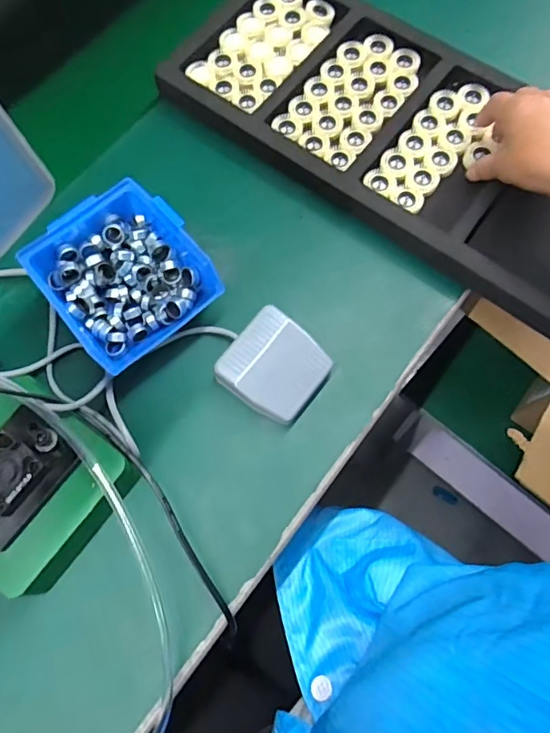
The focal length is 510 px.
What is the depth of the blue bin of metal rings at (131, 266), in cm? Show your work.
Endpoints: (75, 206), (174, 334)
True size ~ 14.5 cm
Size in the image = sqrt((174 - 75)**2 + (334 - 206)**2) = 162 px
Distance from the camera = focal length * true size / size in the image = 510 * 14.5 / 162 = 45.6 cm
